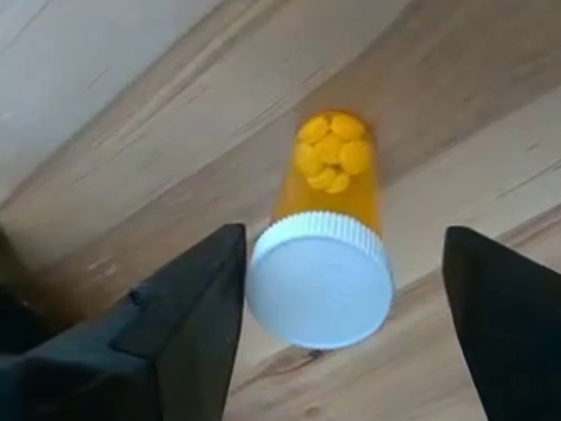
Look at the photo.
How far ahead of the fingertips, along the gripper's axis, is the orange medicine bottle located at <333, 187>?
Approximately 1.2cm
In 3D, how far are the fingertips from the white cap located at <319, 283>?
Approximately 2.0cm
